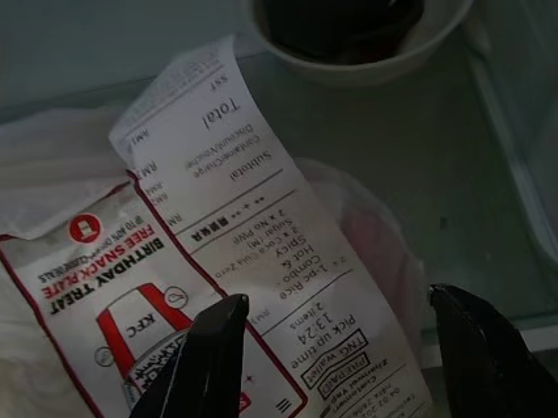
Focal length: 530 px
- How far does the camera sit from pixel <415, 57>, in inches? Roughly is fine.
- 13 in
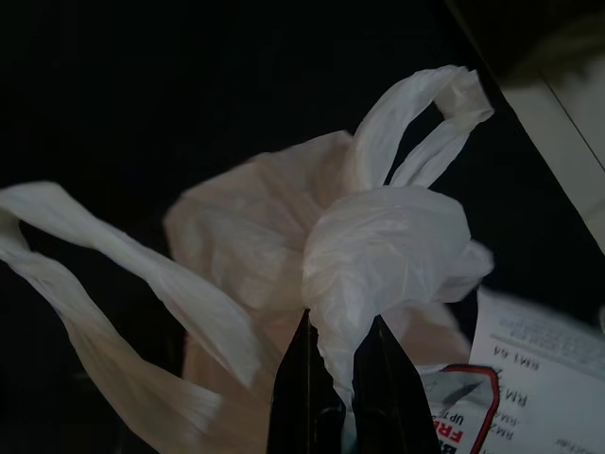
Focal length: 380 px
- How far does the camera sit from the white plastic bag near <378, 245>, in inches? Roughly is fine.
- 3 in
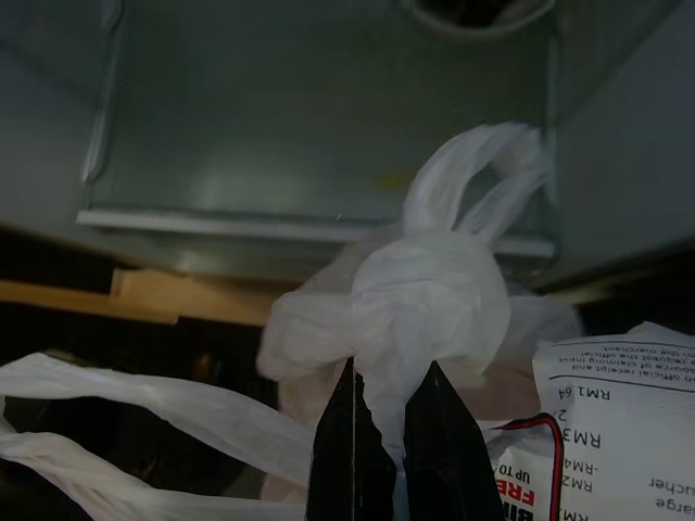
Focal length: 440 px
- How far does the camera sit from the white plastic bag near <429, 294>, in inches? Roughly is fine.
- 4 in
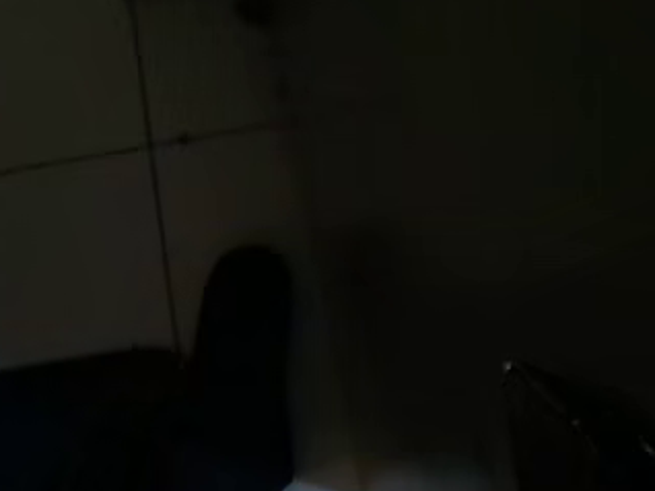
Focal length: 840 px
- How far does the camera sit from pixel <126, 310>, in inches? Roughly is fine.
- 28 in
